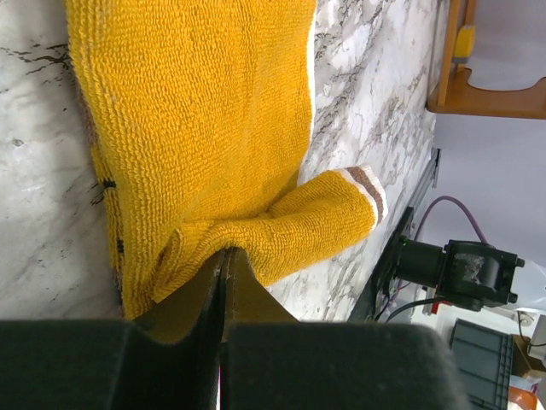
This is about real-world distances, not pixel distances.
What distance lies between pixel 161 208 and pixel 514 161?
78.8 cm

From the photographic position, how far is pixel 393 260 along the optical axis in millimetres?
550

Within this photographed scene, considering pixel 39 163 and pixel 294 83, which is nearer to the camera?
pixel 39 163

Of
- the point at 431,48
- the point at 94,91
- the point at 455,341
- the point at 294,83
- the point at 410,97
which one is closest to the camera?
the point at 94,91

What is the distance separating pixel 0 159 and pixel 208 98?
61mm

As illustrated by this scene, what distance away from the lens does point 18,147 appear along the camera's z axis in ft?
0.285

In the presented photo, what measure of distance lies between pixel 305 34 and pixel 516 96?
1.664ft

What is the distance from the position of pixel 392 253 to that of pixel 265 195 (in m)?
0.418

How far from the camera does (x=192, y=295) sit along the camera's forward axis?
93 millimetres

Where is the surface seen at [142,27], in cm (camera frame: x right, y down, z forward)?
(-3.5, -4.7, 9.5)

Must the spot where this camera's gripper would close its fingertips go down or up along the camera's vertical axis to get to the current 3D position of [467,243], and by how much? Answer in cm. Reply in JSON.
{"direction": "down", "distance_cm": 3.2}

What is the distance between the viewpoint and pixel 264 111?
156mm

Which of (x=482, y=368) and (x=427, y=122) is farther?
(x=482, y=368)

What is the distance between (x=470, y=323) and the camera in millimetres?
2655

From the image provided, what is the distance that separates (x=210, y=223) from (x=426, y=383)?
11.0 cm

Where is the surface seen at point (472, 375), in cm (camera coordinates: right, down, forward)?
(120.4, 103.6, 232.2)

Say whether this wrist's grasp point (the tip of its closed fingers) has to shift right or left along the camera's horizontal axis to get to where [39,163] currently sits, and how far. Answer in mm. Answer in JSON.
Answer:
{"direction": "left", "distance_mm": 42}

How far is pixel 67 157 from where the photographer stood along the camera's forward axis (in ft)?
0.324

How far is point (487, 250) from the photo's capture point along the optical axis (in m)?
0.505

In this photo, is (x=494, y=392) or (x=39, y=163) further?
(x=494, y=392)

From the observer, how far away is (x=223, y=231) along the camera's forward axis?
0.137 meters

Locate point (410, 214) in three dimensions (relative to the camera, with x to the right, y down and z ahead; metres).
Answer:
(0.224, 0.016, 0.624)

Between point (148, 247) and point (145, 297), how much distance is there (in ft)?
0.067

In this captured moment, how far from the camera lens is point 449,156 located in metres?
0.779

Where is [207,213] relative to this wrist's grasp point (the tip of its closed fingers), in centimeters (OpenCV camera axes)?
(-0.4, -1.7, -1.3)

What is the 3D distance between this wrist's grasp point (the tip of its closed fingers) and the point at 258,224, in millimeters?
19

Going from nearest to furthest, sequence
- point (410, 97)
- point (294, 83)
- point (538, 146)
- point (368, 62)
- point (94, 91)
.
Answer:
point (94, 91), point (294, 83), point (368, 62), point (410, 97), point (538, 146)
